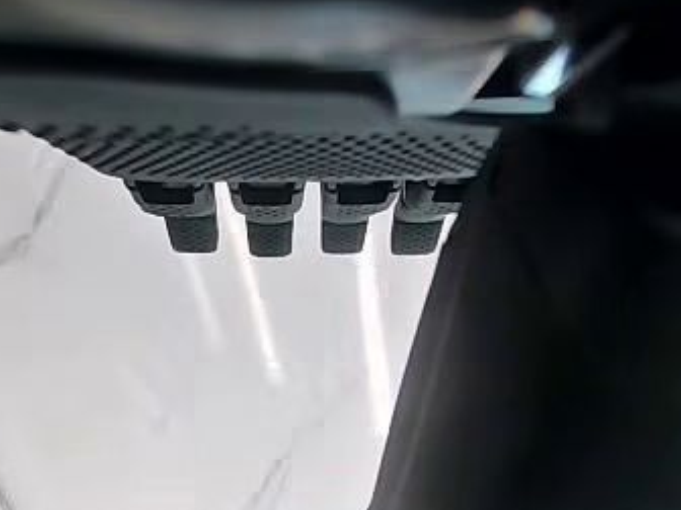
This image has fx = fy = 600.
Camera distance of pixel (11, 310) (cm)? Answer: 61.5
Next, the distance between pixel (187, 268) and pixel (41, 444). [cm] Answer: 26.8
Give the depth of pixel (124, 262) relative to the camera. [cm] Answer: 67.9
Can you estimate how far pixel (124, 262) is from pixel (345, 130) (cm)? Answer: 66.0
